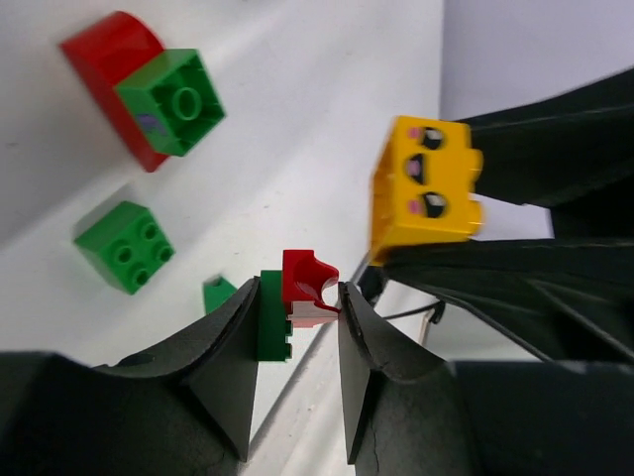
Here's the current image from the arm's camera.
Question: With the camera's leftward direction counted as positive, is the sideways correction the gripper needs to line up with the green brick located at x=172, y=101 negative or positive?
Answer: positive

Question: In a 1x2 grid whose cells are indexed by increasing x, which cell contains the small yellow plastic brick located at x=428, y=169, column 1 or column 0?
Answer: column 1

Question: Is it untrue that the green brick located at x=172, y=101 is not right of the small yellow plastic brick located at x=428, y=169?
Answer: no

